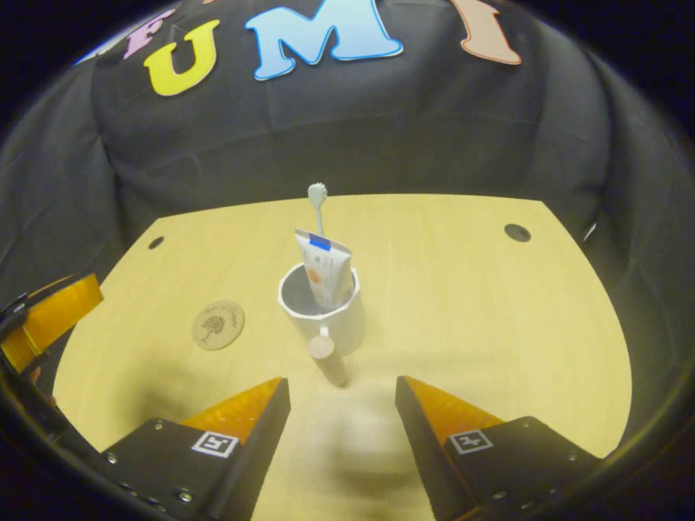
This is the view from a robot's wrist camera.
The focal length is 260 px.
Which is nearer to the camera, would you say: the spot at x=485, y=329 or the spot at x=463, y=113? The spot at x=485, y=329.
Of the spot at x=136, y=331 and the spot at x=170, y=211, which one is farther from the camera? The spot at x=170, y=211.
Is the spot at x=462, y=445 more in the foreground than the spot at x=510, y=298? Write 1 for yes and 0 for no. 1
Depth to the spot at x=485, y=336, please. 0.246 m.
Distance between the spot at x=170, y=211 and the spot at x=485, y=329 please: 0.970 m.
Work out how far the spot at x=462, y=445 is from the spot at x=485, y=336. 0.224 m.
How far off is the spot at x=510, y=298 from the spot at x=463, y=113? 0.414 m.
